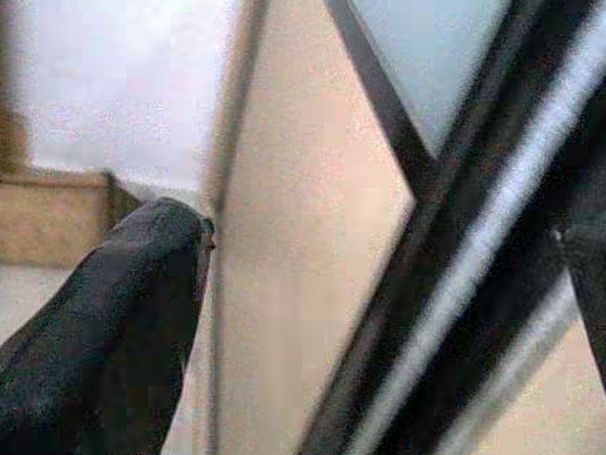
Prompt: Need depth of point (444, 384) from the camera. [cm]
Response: 24.7 centimetres.

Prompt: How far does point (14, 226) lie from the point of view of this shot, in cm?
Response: 99.4 centimetres.

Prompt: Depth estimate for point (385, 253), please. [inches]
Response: 11.3 inches.

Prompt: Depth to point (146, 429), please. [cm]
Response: 7.6 centimetres.

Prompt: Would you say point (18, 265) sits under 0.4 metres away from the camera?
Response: No.

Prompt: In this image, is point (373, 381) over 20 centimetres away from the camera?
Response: Yes.

